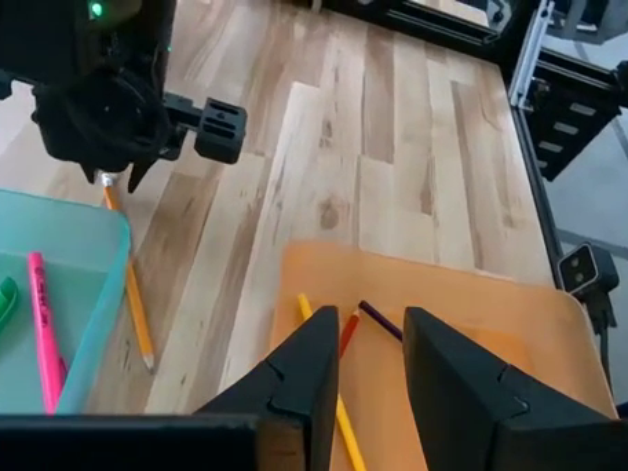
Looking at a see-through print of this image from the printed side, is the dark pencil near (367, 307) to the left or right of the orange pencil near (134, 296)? Right
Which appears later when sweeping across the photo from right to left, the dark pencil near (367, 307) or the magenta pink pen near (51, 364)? The magenta pink pen
